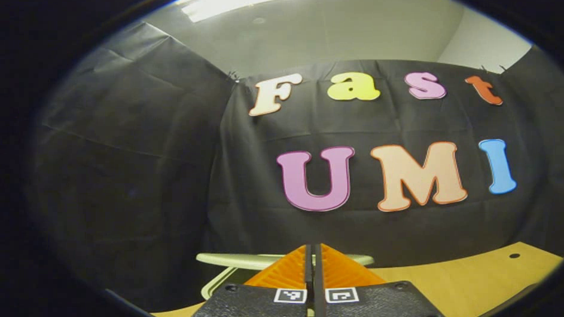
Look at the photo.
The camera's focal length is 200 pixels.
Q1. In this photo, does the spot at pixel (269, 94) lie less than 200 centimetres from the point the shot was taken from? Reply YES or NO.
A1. YES

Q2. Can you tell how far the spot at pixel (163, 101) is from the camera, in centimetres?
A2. around 65 centimetres

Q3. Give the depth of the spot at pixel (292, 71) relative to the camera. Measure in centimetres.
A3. around 97 centimetres

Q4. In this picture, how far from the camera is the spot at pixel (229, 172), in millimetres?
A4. around 882 millimetres

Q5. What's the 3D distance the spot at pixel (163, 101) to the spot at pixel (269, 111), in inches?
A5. around 20 inches

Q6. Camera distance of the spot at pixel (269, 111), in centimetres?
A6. around 90 centimetres

